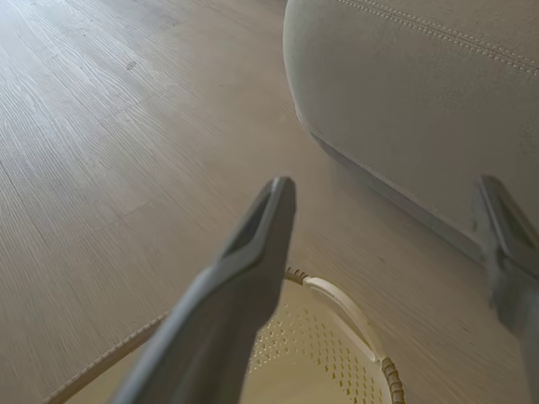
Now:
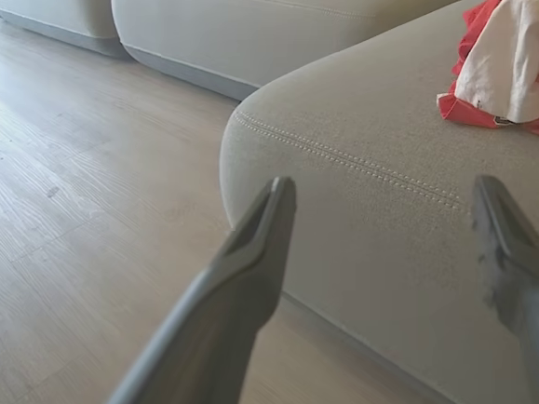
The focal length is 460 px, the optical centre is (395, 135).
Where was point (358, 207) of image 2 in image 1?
[407, 60]
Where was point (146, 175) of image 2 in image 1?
[213, 55]
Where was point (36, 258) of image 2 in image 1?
[120, 117]
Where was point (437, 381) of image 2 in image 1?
[466, 225]
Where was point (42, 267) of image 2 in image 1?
[125, 125]
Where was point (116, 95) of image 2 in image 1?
out of view
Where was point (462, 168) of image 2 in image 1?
[507, 24]
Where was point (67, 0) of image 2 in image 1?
out of view
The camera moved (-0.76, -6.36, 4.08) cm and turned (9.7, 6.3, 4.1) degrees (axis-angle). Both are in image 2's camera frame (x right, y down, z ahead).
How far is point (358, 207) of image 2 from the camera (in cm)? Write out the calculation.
In image 1: (407, 60)
Lens distortion: small
Corrected for the turn = (407, 60) rotated by (-9.7, -6.3, -4.1) degrees = (354, 140)
Shift in y = 140 - 207 = -67 px
Pixels from centre = 140 - 135 = 5 px
Depth = (focal length × move down - pixels from centre × move ahead) / shift = (460 × (-6.36) - 5 × 4.08) / (-67) = (-2925.6 - 20.4) / (-67) = -2946 / (-67) = 44.0 cm
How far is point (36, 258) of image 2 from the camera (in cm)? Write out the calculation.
In image 1: (120, 117)
Lens distortion: too large to triangulate
Estimated depth ≈ 81.0 cm
